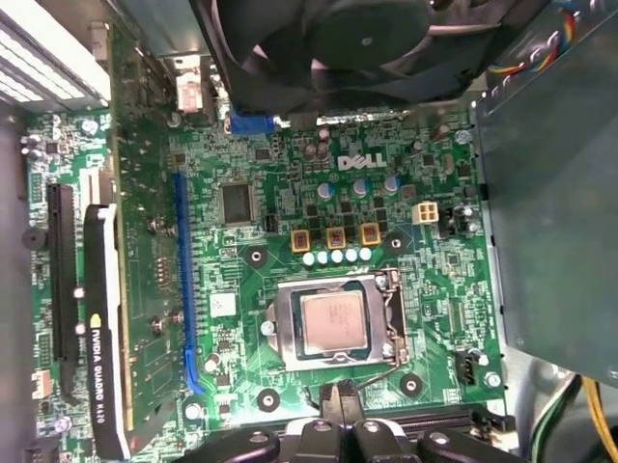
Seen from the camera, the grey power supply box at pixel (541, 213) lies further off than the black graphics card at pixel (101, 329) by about 4.3 centimetres.
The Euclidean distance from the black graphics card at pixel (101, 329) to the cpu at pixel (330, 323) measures 10.6 centimetres.
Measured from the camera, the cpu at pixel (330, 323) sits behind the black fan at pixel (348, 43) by 8.2 centimetres.
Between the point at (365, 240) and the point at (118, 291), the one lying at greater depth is the point at (365, 240).
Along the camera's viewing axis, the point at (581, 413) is 21.1 centimetres out.
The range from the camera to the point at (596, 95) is 13.6 centimetres.
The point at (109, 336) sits 13.0 centimetres from the camera.
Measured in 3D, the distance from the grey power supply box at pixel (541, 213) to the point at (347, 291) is 9.8 centimetres.
